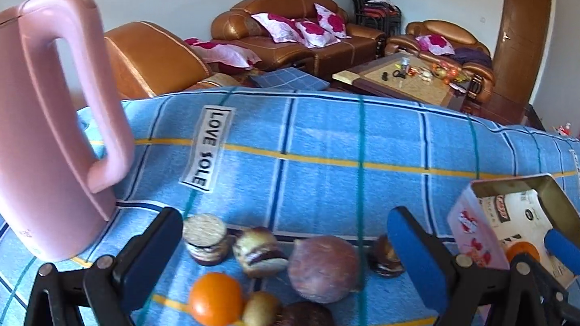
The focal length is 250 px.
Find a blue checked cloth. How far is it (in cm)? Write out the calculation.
Pixel: (290, 78)
Edge pixels: (251, 79), (320, 79)
Size in the image = 320 − 251 = 69 px
Physical size ≈ 39.2 cm
Depth = focal length × physical size / size in the image = 250 × 39.2 / 69 = 142.0 cm
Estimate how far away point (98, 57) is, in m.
0.13
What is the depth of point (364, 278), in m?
0.17
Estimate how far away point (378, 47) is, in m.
2.97
